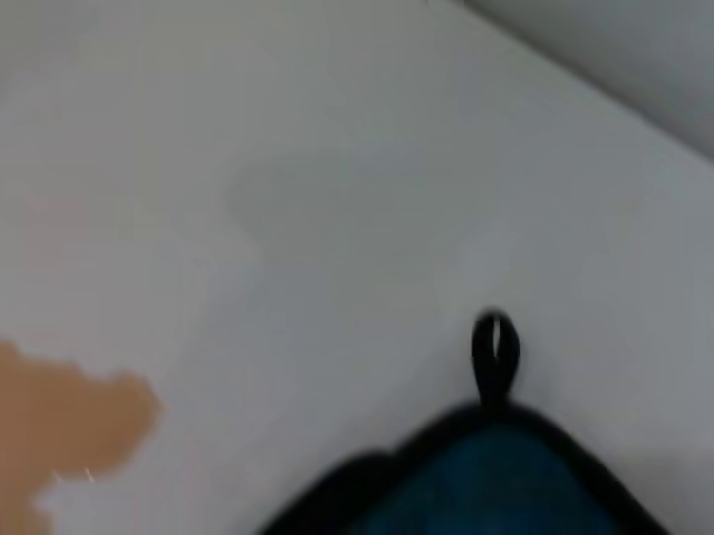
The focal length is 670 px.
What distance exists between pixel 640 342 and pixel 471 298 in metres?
0.068

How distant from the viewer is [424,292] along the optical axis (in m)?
0.278

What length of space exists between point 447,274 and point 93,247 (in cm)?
14.6

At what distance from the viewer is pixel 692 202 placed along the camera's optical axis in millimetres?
297

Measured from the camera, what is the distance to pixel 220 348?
10.33 inches

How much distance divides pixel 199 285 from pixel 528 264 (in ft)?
0.450

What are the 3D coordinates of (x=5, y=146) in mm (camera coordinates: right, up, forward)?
(-155, 53, 294)

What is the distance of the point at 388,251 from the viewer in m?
0.287

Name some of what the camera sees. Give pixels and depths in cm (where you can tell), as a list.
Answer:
- stains (67, 418): 24.9 cm
- blue rag (502, 490)

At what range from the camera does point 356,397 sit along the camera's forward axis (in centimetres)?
25.8

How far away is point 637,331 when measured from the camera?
272mm

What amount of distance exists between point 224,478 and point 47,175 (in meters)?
0.150

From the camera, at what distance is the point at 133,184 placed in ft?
0.956

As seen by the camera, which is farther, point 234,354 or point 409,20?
point 409,20

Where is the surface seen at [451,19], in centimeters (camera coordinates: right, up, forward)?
(4.5, 12.8, 35.0)

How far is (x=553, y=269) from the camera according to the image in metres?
0.285
